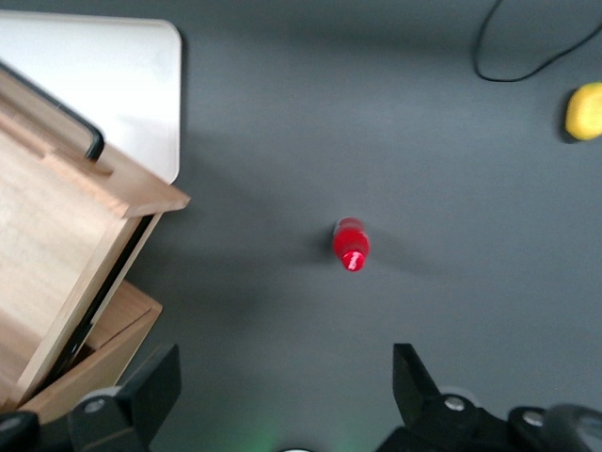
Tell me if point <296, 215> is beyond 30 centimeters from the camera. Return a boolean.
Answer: True
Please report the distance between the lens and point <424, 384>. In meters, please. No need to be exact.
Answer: ~0.11 meters.
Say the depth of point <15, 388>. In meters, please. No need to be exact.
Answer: ~0.39 meters.
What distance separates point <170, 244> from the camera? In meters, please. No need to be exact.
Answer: ~0.66 meters.
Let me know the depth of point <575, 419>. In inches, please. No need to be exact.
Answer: ~3 inches.
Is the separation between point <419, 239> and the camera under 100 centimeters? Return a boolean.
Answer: True
